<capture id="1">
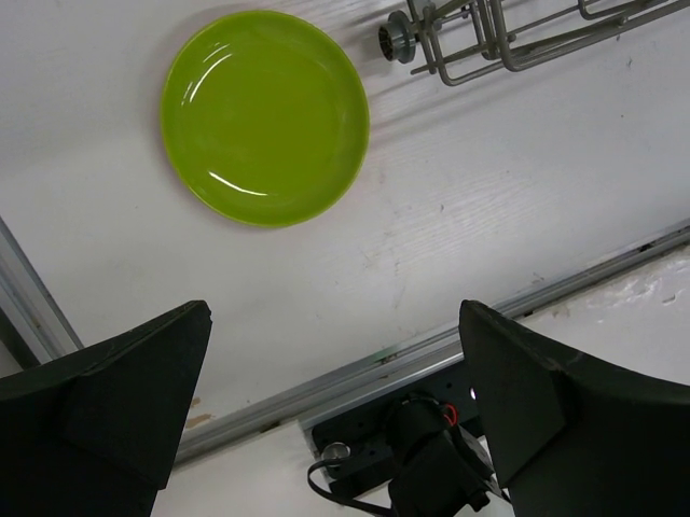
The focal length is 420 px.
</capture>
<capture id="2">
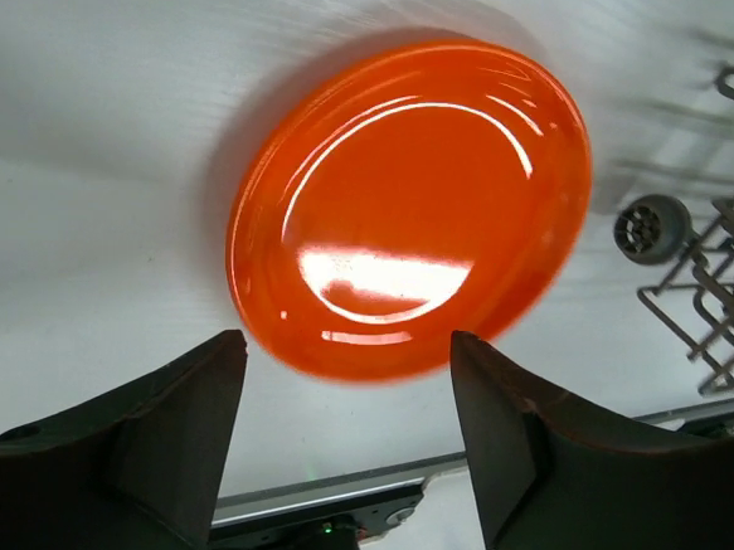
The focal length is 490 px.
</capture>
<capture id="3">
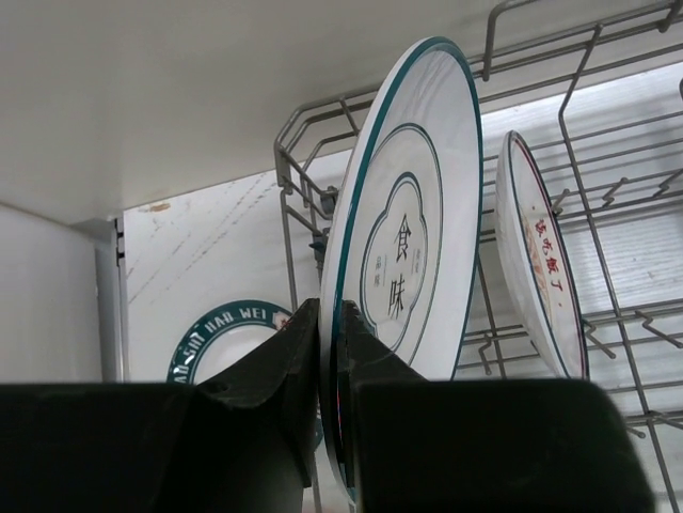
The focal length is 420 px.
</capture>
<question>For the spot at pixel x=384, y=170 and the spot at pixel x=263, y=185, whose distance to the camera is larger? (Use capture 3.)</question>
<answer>That would be the spot at pixel x=263, y=185.</answer>
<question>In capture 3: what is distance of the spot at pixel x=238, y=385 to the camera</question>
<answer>About 7.5 centimeters from the camera.</answer>
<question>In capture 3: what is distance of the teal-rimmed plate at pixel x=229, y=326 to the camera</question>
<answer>It's about 49.4 centimeters away.</answer>
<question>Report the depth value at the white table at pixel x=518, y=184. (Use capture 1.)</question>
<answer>39.7 centimeters from the camera.</answer>
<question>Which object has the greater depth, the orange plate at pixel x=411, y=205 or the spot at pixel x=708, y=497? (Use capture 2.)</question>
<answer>Probably the orange plate at pixel x=411, y=205.</answer>
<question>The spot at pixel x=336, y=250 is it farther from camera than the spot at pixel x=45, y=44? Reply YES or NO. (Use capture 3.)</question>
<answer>NO</answer>
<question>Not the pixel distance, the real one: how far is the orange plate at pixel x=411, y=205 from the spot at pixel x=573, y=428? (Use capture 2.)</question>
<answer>14.1 centimeters or so.</answer>
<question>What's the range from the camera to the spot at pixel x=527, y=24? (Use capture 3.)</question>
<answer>It's 32.2 centimeters away.</answer>
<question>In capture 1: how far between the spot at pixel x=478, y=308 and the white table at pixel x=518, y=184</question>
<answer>Somewhere around 30.4 centimeters.</answer>
